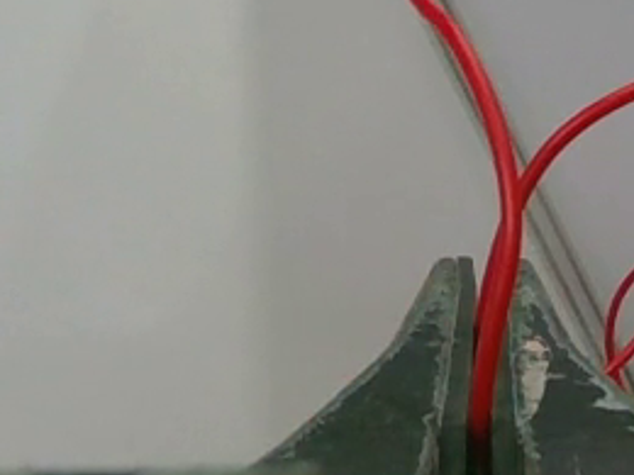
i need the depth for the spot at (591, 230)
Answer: about 1112 mm
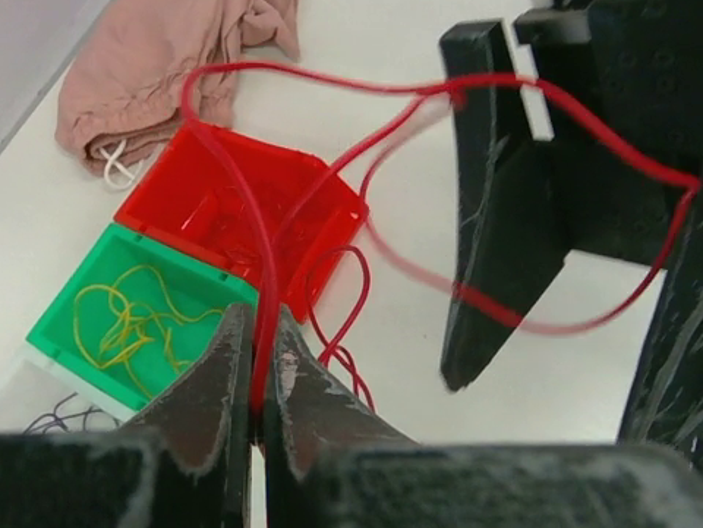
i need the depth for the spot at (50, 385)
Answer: about 502 mm
